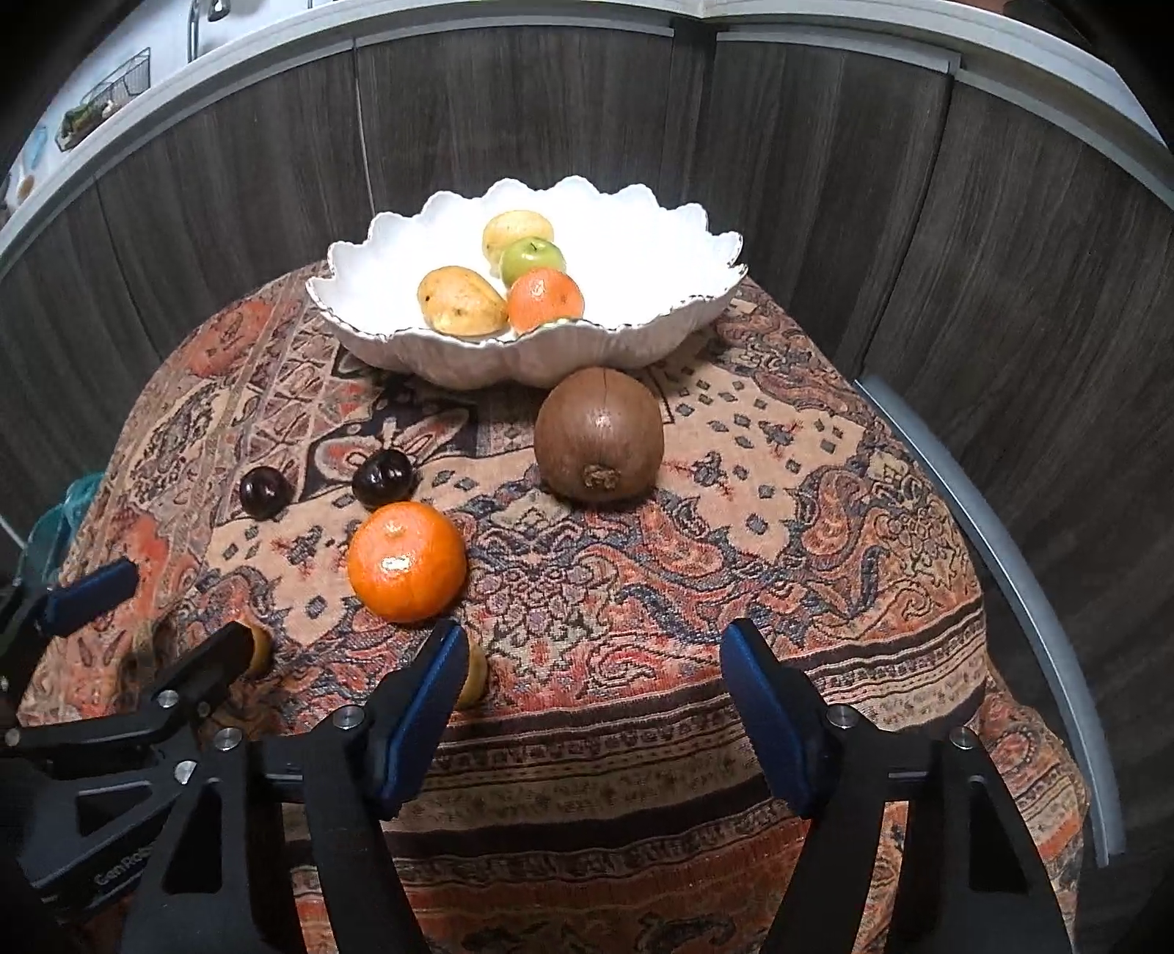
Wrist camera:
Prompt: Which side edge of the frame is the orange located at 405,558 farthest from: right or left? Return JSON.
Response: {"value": "right"}

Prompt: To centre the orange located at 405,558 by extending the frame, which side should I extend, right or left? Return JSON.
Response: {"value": "left"}

